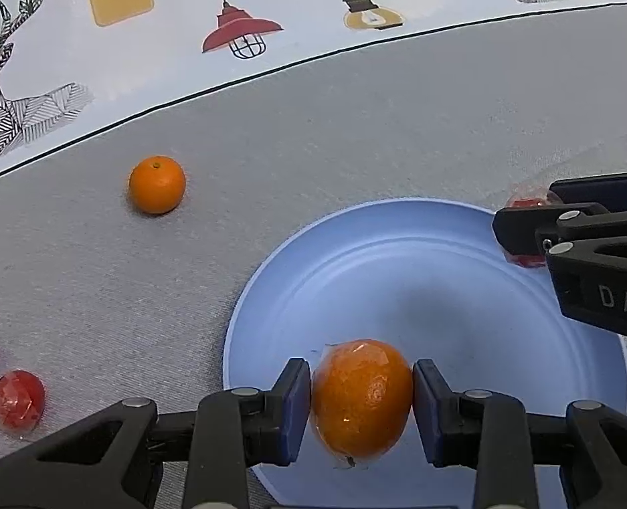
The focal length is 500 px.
Operator: How far is it from the wrapped orange at (362, 398) over to the bare orange at (157, 184)? Answer in a sentence.
Robot: That's roughly 22.1 cm.
Operator: For this image, is the spot at pixel (345, 447) less than 23 cm away from the camera?
Robot: Yep
Operator: Is the bare orange at (157, 184) more distant from the camera than 40 cm?
Robot: Nope
Operator: Tell me which of the wrapped orange at (362, 398) and the spot at pixel (477, 431) sits nearer to the lens. Tell me briefly.
Robot: The spot at pixel (477, 431), I think.
